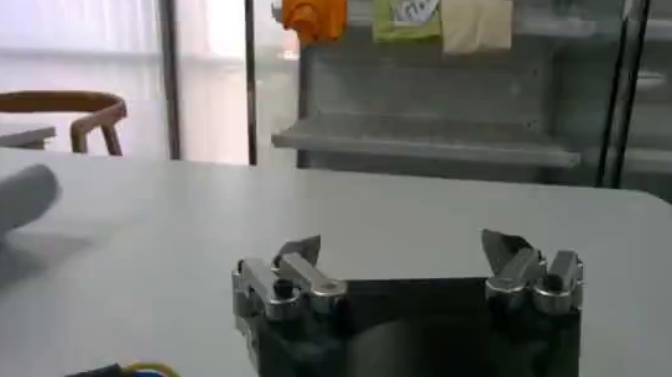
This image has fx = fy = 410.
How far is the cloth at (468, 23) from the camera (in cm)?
111.1
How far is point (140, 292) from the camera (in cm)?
31.9
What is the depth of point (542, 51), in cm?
145.7
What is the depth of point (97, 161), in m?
0.660
